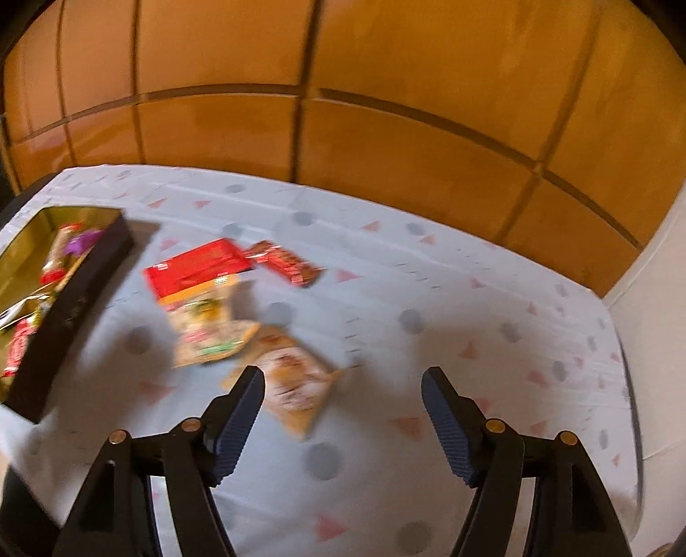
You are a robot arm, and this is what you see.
**Question:** Tell me how much more distant the tabletop near column 456, row 298 is than the tan cookie bag near column 291, row 378.
**Answer:** 4.5 inches

**Question:** Taking 18 inches as the threshold, is pixel column 387, row 356 beyond it from the camera?
**Answer:** no

**Question:** What's the camera depth reading for pixel column 554, row 378?
**Answer:** 9.7 inches

**Question:** which is nearer, pixel column 473, row 115 or pixel column 492, row 189
**Answer:** pixel column 473, row 115

**Question:** Is pixel column 266, row 102 out past 6.8 inches from the camera?
**Answer:** yes

**Question:** Between pixel column 266, row 102 and the tabletop near column 456, row 298, what's the distance?
**Answer:** 15.4 inches

